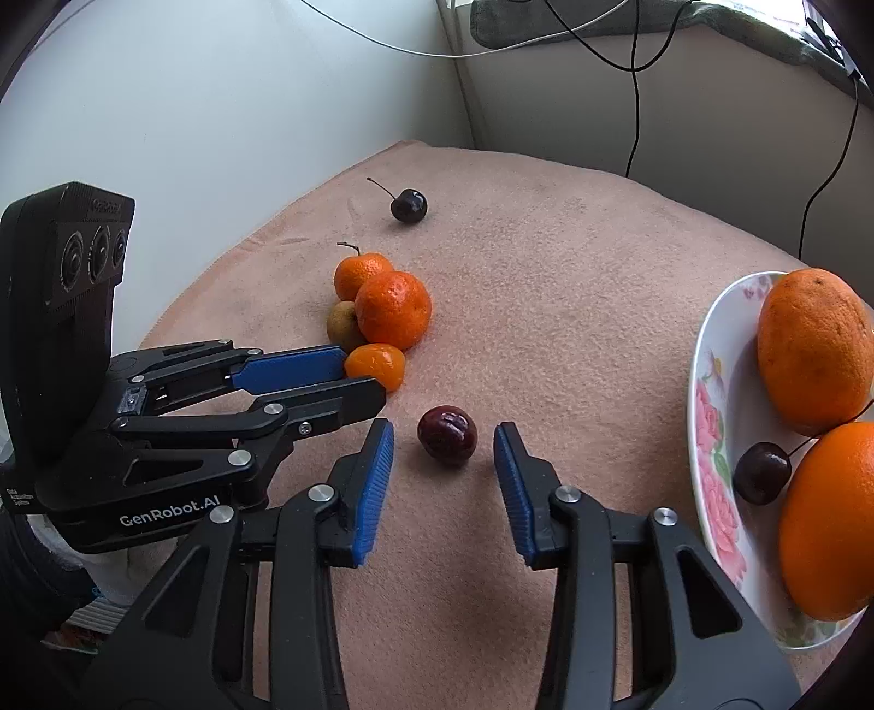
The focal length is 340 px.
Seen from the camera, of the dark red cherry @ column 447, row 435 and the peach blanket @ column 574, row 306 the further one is the peach blanket.
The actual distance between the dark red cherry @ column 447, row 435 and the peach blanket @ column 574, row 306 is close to 4 inches.
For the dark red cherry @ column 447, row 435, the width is 1 inch.
